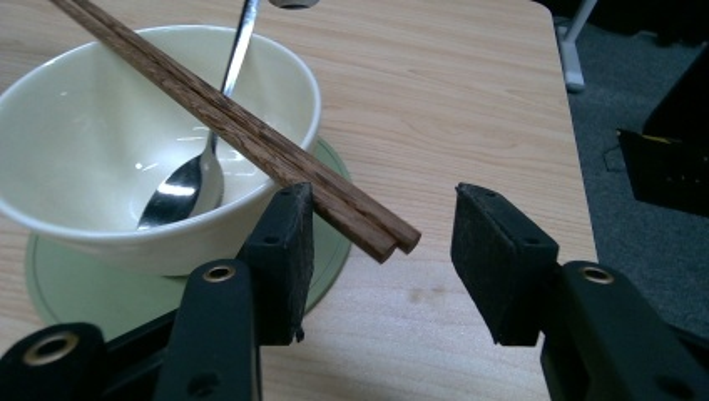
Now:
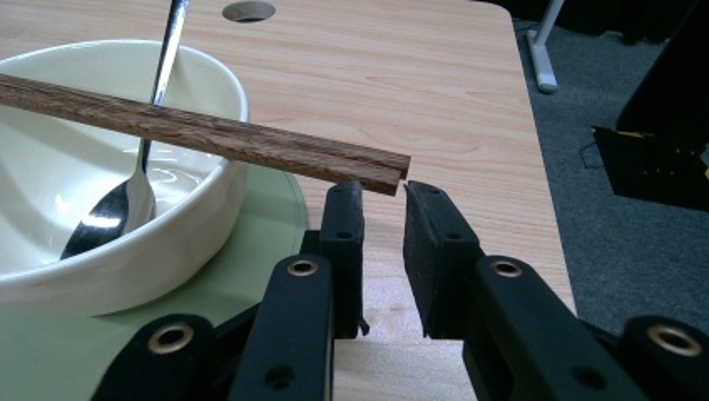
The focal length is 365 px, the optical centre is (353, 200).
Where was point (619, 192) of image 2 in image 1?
[640, 198]
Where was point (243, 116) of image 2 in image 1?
[317, 103]
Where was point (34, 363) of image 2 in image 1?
[118, 313]
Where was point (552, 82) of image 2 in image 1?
[580, 82]
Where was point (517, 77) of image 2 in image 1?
[556, 78]
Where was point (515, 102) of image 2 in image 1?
[554, 103]
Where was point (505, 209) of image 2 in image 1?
[542, 205]
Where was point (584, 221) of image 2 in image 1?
[601, 224]
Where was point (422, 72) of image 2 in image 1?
[463, 68]
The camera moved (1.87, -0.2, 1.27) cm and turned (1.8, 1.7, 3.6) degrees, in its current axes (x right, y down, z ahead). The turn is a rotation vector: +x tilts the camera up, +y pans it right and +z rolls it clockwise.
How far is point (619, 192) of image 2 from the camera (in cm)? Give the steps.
Same point in image 1: (640, 198)
Lens distortion: small
Without the rotation = (640, 198) rotated by (-1.8, -1.7, -3.6) degrees = (622, 192)
Disparity in x = 622 - 619 = 3 px, too small to triangulate
Depth by eye ≈ 108.6 cm
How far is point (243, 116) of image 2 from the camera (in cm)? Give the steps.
Same point in image 1: (317, 103)
Lens distortion: small
Without the rotation = (317, 103) rotated by (-1.8, -1.7, -3.6) degrees = (301, 118)
Disparity in x = 301 - 243 = 58 px
Pixels from centre = 301 - 353 = -52 px
Depth = (focal length × move right - pixels from centre × move ahead) / disparity = (365 × 1.87 - (-52) × 1.27) / 58 = (682.55 - (-66.04)) / 58 = 748.59 / 58 = 12.9 cm
